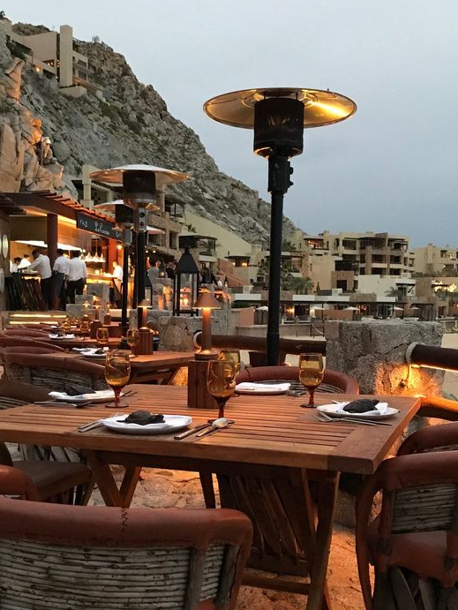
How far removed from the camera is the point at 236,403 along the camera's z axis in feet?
9.10

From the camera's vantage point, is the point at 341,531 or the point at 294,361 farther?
the point at 294,361

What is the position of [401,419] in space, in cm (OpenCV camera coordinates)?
(59, 39, 241)

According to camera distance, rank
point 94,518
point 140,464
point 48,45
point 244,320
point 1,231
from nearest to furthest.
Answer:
point 94,518 < point 140,464 < point 1,231 < point 244,320 < point 48,45

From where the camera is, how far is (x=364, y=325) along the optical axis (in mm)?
4123

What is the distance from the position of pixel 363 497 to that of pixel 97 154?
61.2 metres

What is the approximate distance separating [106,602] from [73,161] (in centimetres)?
5400

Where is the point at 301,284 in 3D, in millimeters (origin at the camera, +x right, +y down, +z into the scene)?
(5914, -1639, 57975)

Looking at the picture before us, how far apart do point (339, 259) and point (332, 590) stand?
2777 inches

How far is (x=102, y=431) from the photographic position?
84.4 inches

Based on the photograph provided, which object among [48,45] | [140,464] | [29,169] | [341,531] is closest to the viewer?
[140,464]

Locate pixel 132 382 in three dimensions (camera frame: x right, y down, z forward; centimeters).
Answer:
(-65, 53, 474)

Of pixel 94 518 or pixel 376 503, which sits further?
pixel 376 503

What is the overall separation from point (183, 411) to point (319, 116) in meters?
2.11

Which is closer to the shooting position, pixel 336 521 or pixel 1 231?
pixel 336 521

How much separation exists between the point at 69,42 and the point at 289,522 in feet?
234

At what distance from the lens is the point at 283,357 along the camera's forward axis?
5.11 m

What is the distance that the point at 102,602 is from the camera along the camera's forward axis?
128 centimetres

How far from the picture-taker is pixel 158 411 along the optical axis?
8.32 feet

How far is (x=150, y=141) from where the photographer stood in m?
79.0

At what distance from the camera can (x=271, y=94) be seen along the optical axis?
3.70 metres

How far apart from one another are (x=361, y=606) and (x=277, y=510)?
1.75ft

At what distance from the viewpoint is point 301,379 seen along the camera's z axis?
268cm
